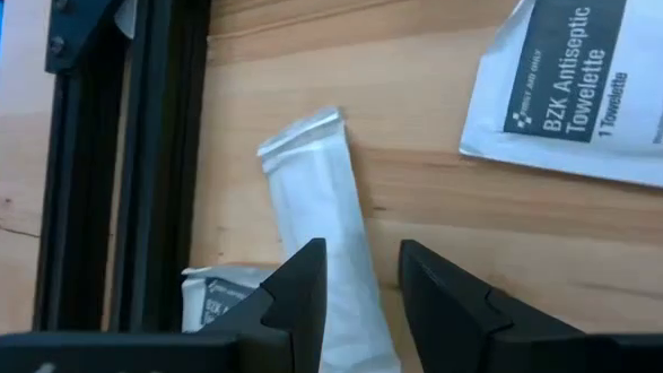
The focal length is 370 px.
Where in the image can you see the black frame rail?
(155, 159)

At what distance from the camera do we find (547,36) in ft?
0.323

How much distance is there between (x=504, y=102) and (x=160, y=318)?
0.147 metres

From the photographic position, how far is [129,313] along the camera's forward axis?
0.149 metres

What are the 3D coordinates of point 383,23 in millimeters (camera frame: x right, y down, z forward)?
(17, -54, 122)

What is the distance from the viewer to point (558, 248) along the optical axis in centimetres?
9.3

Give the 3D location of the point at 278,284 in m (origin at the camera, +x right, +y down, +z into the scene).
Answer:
(-0.011, 0.020, 0.074)

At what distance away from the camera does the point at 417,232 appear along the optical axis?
110 mm

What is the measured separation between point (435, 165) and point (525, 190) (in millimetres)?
25

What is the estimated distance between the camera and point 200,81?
0.155 metres

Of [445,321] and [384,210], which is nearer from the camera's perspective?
[445,321]

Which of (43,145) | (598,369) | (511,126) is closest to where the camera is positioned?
(598,369)

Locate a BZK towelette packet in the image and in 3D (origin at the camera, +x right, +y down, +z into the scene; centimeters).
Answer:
(570,81), at (6.3, -2.7, 9.5)

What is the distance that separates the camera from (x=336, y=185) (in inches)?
4.86

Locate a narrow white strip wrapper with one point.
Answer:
[330, 239]

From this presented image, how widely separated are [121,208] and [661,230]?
0.585 feet

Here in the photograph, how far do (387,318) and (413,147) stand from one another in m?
0.054

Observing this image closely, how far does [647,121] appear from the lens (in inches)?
3.42

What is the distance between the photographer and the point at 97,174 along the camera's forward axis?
176 millimetres

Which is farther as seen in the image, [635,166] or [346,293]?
[346,293]
